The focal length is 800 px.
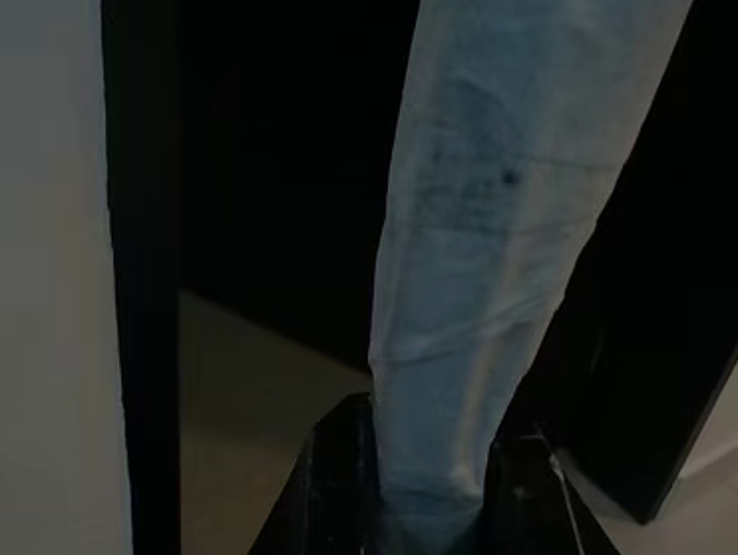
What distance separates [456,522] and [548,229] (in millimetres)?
32

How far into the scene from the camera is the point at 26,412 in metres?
0.433

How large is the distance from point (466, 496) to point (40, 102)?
0.336 meters

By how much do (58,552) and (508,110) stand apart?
51.9 cm

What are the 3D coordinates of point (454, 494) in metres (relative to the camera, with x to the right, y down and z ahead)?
(0.009, 0.022, 0.079)

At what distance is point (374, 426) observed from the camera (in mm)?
79

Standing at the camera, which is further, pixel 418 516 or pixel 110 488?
pixel 110 488

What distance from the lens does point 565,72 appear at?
6.6 cm

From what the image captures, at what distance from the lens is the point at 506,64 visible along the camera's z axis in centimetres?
6.6

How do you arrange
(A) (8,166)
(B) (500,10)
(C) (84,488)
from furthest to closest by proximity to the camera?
(C) (84,488) → (A) (8,166) → (B) (500,10)

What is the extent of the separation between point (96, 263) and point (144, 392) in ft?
0.319

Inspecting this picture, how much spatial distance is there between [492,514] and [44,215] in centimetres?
35.4

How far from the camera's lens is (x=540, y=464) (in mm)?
82

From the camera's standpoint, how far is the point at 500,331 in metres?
0.072

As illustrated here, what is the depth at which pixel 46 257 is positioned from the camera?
1.296 ft

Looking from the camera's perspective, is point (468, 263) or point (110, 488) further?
point (110, 488)

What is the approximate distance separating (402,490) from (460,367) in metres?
0.015

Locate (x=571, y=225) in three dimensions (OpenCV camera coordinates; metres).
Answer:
(0.018, -0.004, 0.071)

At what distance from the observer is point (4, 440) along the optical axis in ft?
1.421

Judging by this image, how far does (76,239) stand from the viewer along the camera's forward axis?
1.314 ft

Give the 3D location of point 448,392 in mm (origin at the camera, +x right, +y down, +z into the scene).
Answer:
(7, 11, 74)

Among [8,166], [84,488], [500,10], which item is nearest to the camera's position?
[500,10]

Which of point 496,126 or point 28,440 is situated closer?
point 496,126
